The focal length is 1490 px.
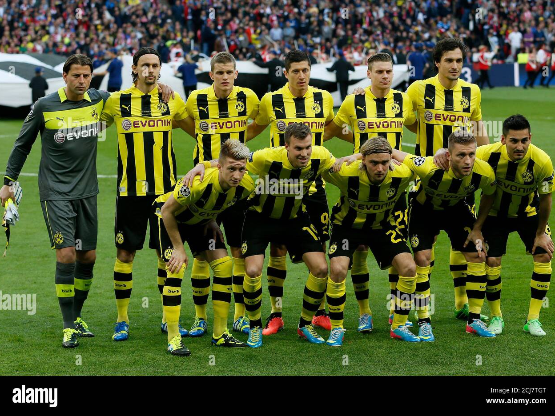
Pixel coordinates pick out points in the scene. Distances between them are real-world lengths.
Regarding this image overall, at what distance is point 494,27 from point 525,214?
54949 millimetres

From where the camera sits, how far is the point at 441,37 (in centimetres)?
6352

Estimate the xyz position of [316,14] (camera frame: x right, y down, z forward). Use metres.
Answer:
(1.71, -8.46, 65.00)

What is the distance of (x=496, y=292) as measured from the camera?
42.8 ft

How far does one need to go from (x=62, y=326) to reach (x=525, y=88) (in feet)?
160

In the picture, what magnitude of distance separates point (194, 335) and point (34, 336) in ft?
4.50

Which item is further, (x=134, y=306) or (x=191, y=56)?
(x=191, y=56)

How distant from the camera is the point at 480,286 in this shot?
42.2 ft

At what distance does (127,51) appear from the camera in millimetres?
57476

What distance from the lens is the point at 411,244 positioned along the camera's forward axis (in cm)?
1316

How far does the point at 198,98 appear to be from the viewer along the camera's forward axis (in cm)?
1372

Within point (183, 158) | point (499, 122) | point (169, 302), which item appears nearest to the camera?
point (169, 302)

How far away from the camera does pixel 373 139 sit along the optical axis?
12.0 metres

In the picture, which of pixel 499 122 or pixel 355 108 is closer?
pixel 355 108

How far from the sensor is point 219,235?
12.6 metres

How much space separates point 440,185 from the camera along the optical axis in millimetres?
12647

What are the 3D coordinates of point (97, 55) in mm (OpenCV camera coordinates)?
(-6852, -5819, 56852)

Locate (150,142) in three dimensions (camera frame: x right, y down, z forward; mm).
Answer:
(-1124, -581, 13212)

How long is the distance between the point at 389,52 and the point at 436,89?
148 ft

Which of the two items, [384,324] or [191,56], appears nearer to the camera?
[384,324]

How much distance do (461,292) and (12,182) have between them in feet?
14.3

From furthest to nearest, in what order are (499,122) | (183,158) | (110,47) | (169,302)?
1. (110,47)
2. (499,122)
3. (183,158)
4. (169,302)

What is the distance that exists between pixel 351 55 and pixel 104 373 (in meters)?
45.5
